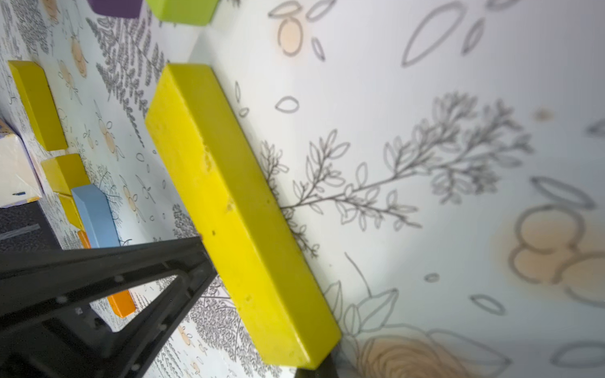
Which is farther out, the surface at <109, 354> or the surface at <584, 70>?

the surface at <109, 354>

depth check: the surface at <523, 22> vs the surface at <275, 78>, which is farther

the surface at <275, 78>

Next, the distance between the surface at <4, 166> and the surface at <523, 22>. Give it in cm. No need to be exact. Spell it out.

sixty-one centimetres

Depth comparison between the surface at <457, 248> and the surface at <4, 166>: which is farther?

the surface at <4, 166>

Along the viewing direction, how far away is the surface at <249, 133>, in cm? No need to be exact. Spell it out.

nine centimetres

